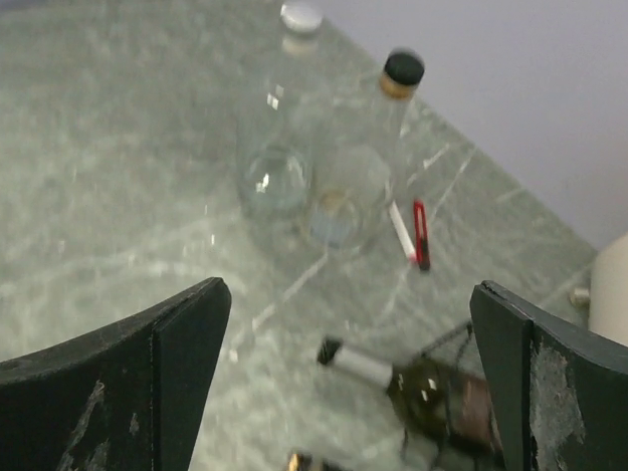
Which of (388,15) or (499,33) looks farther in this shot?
(388,15)

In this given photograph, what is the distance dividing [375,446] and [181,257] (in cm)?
27.8

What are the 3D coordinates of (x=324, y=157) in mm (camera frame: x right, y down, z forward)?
(11, -74, 416)

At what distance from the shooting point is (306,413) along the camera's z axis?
430mm

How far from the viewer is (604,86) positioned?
46.1 cm

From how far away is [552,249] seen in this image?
0.567 meters

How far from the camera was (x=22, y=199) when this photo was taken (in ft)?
1.588

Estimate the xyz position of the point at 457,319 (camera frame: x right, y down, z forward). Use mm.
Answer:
(170, 100, 499)

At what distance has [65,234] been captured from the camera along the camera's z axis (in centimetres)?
47.4

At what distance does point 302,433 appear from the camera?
422mm

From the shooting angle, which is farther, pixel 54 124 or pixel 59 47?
pixel 59 47

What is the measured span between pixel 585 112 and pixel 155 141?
1.706 ft

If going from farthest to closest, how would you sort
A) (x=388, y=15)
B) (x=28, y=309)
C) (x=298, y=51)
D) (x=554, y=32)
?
(x=388, y=15), (x=554, y=32), (x=28, y=309), (x=298, y=51)

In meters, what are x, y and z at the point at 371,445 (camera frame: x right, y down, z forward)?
(0.057, 0.207, 0.425)

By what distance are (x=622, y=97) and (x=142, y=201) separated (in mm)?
552

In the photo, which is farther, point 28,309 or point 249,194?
point 249,194

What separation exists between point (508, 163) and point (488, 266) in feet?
0.568

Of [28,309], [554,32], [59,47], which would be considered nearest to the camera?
[28,309]

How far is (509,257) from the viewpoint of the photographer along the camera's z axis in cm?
55.0

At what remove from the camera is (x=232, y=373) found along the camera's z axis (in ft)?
1.436

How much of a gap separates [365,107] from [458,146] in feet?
0.486

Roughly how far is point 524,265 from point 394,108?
33.7 cm

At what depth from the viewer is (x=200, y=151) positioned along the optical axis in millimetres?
545
